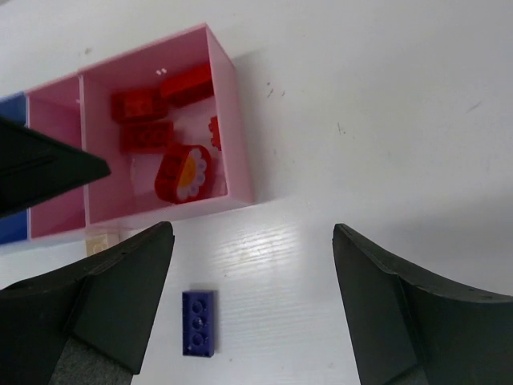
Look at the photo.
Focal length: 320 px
Operator: Is it a move to the right to line the TCP up with the wide pink bin at 232,120? Yes or no?
Robot: no
Operator: What's the remaining forward stroke to the wide pink bin at 232,120?
Robot: around 0.172 m
